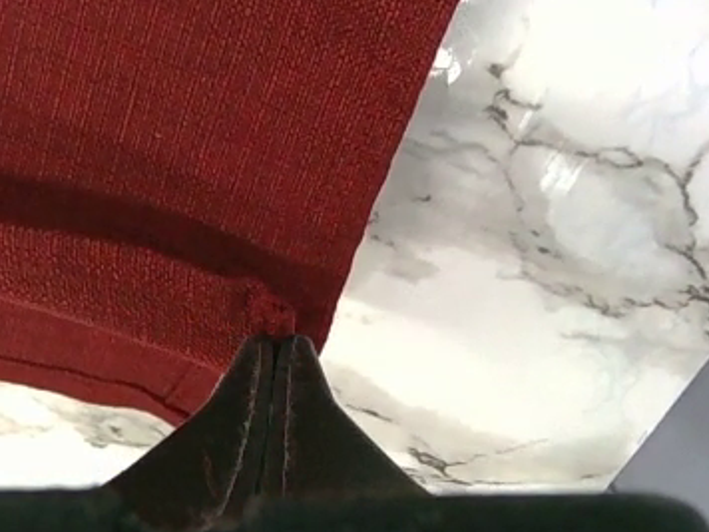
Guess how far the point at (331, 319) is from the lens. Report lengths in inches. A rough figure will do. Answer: 8
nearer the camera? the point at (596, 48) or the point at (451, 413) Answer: point at (596, 48)
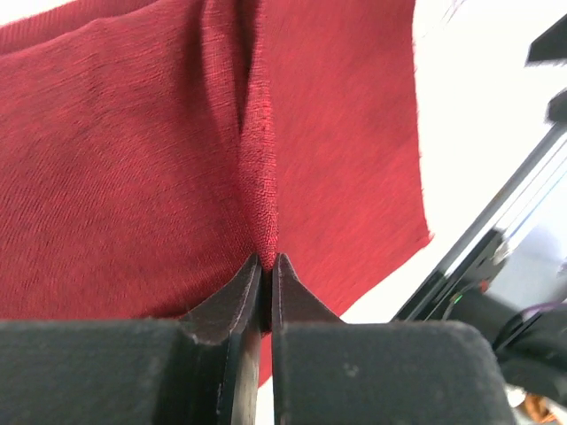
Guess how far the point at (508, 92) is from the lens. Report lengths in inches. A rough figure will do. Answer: 12
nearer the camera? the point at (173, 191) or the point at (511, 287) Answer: point at (173, 191)
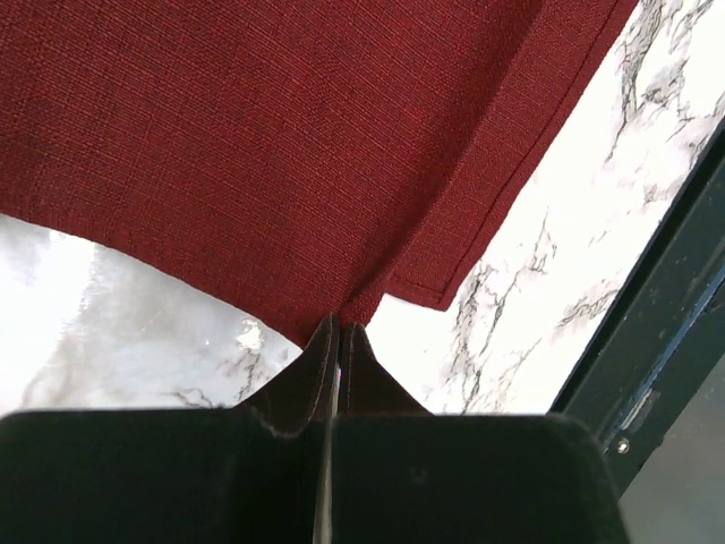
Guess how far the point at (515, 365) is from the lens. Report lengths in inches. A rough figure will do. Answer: 10
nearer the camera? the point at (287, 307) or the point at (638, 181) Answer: point at (287, 307)
